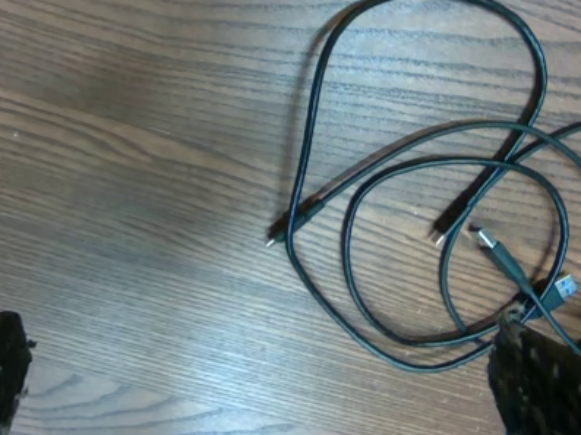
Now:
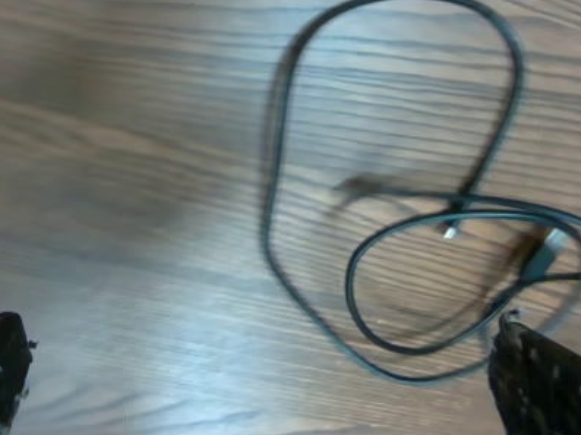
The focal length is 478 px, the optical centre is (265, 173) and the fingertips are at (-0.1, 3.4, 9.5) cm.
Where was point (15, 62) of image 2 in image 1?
[80, 72]
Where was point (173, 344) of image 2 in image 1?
[211, 353]
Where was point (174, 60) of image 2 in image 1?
[228, 75]
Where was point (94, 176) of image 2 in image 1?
[146, 183]
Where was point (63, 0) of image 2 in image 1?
[128, 16]
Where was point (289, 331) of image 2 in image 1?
[327, 346]
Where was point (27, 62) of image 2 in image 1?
[91, 73]
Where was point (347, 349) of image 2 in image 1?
[385, 368]
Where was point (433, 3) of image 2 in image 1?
[485, 25]
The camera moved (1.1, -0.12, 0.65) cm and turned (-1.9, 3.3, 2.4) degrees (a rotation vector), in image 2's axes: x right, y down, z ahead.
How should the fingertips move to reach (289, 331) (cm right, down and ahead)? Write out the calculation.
Match in image 1: (327, 346)
Lens distortion: small, but the shift is too small to rely on once the turn is undone
Estimated depth ≈ 29.8 cm
Right of the camera = (x - centre x) × depth / focal length = (289 - 265) × 29.8 / 478 = 1.5 cm
Down from the camera = (y - centre y) × depth / focal length = (331 - 173) × 29.8 / 478 = 9.9 cm
Offset = (right, down, depth) - fingertips = (1.5, 9.9, 29.8) - (-0.1, 3.4, 9.5) = (1.6, 6.5, 20.3) cm
Would the fingertips close on that exact spot? no
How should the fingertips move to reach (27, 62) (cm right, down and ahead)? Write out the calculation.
Match in image 1: (91, 73)
Lens distortion: small, but the shift is too small to rely on once the turn is undone
Estimated depth ≈ 24.0 cm
Right of the camera ≈ -12.1 cm
Down from the camera ≈ -5.6 cm
Offset = (right, down, depth) - fingertips = (-12.1, -5.6, 24.0) - (-0.1, 3.4, 9.5) = (-12.0, -9.0, 14.5) cm
Would the fingertips close on that exact spot? no
